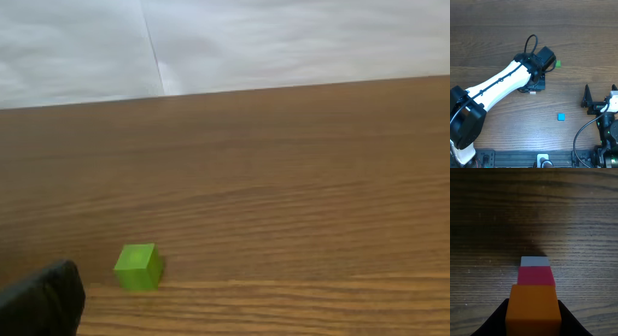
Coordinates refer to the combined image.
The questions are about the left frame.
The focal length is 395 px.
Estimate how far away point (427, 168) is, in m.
0.416
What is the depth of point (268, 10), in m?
0.573
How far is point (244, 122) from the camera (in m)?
0.547
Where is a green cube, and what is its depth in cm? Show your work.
Pixel: (139, 266)
Edge pixels: (115, 267), (162, 267)
Apparent size = 162 - 115 = 47 px
Physical size ≈ 3.6 cm
Depth = focal length * physical size / apparent size = 395 * 3.6 / 47 = 30.3 cm
